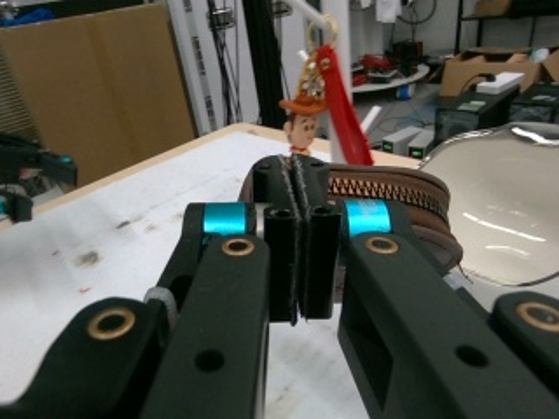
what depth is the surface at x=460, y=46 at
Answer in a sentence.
Seen from the camera, the surface at x=460, y=46 lies at a depth of 309 centimetres.
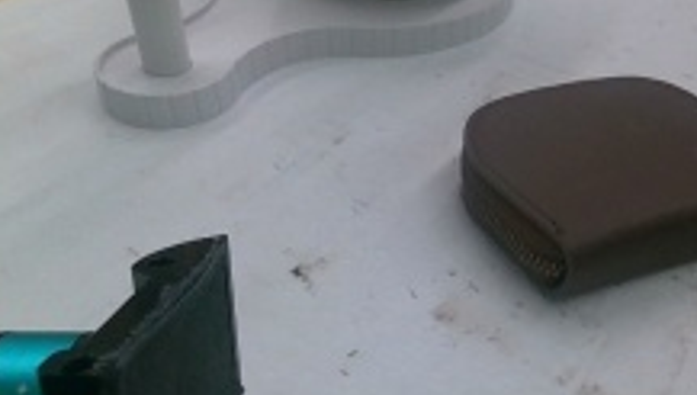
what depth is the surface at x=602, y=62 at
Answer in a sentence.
Seen from the camera, the surface at x=602, y=62 lies at a depth of 35 centimetres.
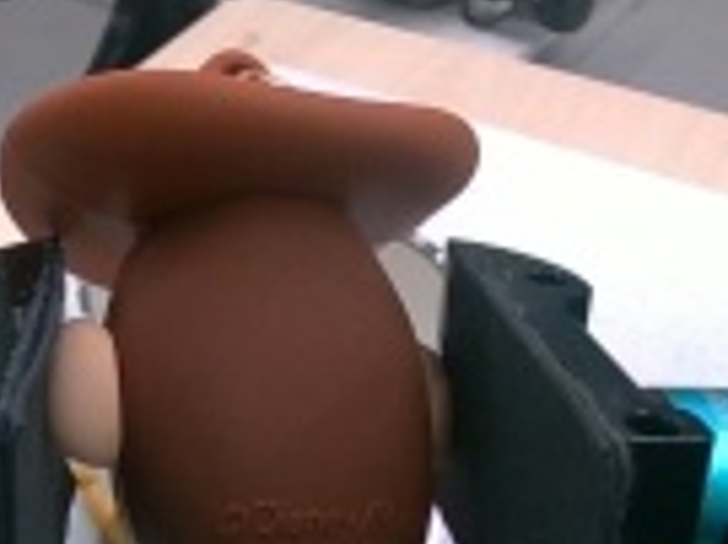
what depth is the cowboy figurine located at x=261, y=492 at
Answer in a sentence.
Seen from the camera, the cowboy figurine located at x=261, y=492 lies at a depth of 9 centimetres.
